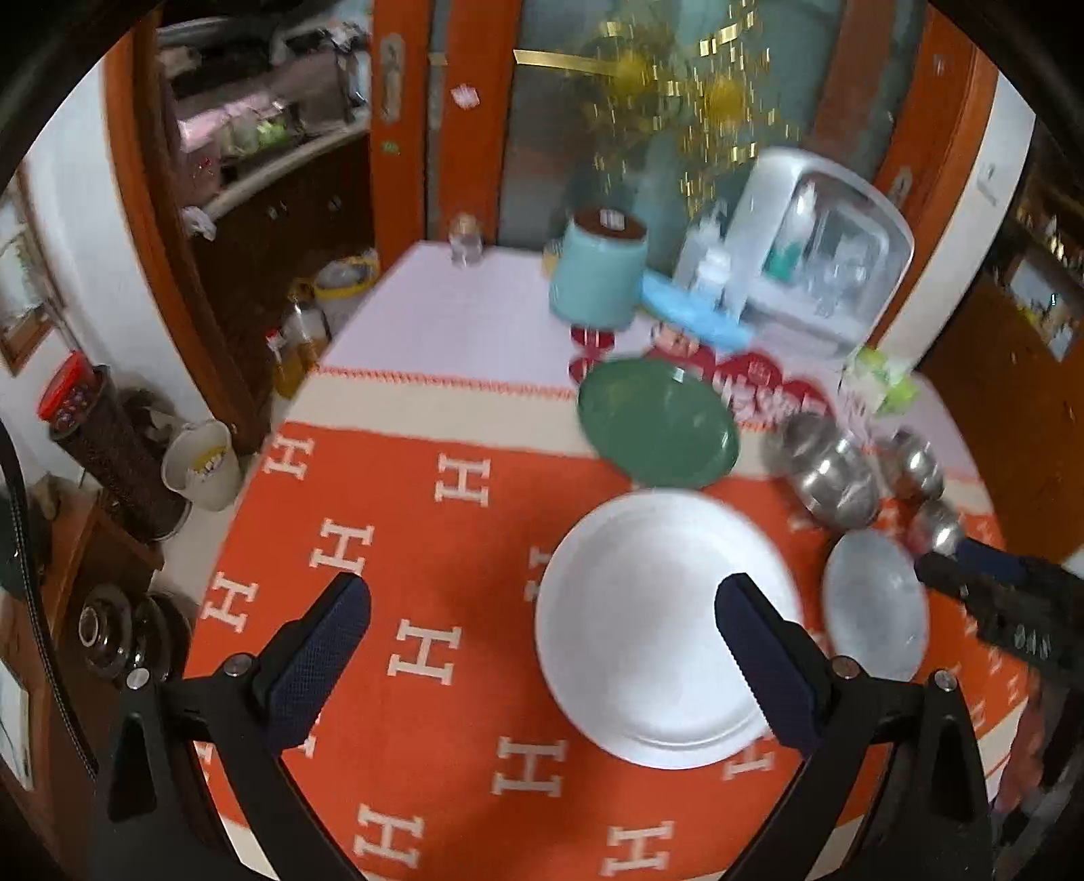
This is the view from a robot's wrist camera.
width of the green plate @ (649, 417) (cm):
17.3
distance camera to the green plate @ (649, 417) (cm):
42.1
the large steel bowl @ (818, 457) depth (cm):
40.2
